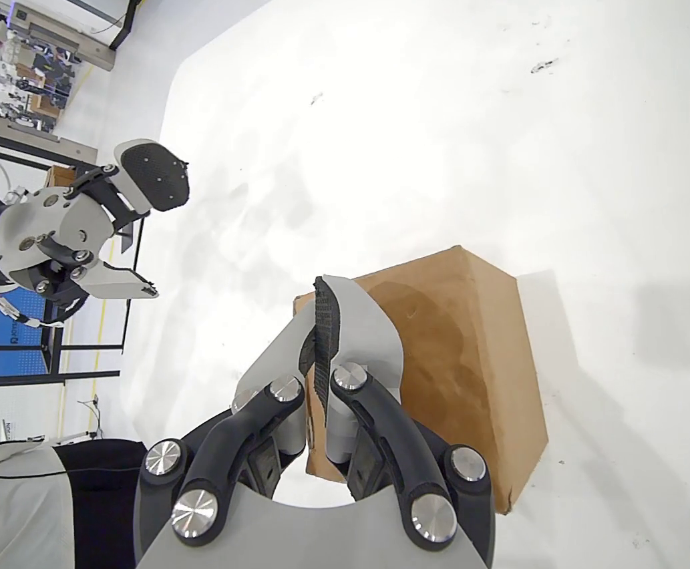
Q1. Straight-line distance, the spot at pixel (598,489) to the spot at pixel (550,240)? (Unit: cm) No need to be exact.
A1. 11 cm

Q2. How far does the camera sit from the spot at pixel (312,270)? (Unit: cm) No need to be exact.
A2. 26 cm

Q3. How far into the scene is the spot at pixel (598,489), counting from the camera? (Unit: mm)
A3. 130 mm

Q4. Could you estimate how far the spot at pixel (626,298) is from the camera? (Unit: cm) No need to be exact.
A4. 13 cm

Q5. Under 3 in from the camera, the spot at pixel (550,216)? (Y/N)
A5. N

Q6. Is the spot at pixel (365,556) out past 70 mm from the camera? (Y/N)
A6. N

